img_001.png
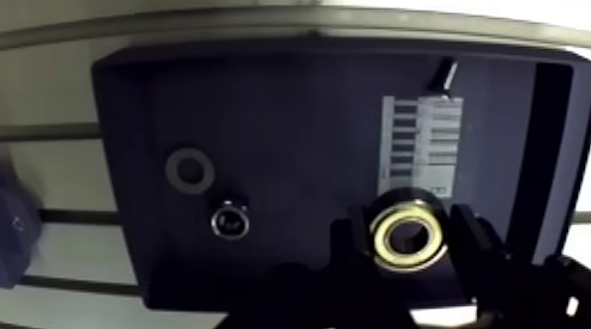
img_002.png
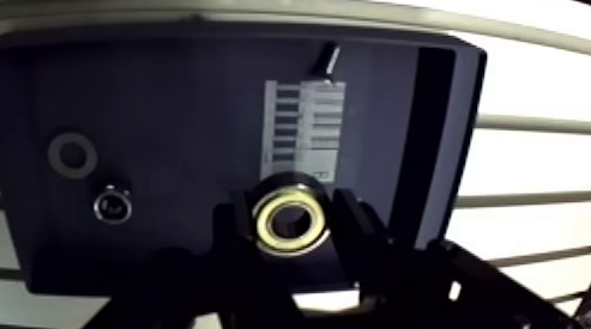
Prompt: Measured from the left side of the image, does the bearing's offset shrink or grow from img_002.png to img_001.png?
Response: grow

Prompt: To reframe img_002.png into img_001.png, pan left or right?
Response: left

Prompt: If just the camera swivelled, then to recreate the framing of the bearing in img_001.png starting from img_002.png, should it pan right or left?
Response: left

